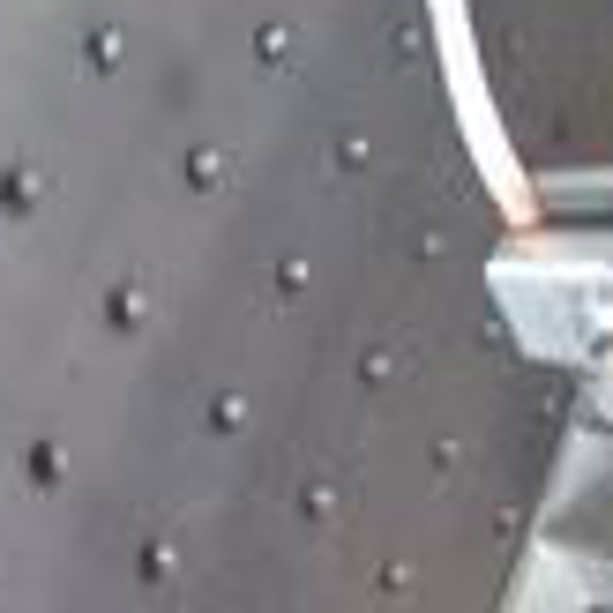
Tell me if the spot at x=384, y=302 is beyond 340 millimeters from the camera. No.
Tell me if the fixture at x=586, y=586 is beyond 300 millimeters from the camera. No.
Tell me if the spot at x=272, y=280 is beyond 70 millimeters from the camera. Yes.
Tell me if the spot at x=280, y=467 is beyond 63 millimeters from the camera. Yes.
Tell me if the spot at x=168, y=355 is beyond 80 millimeters from the camera. Yes.
Tell me if the spot at x=459, y=310 is beyond 100 millimeters from the camera. Yes.
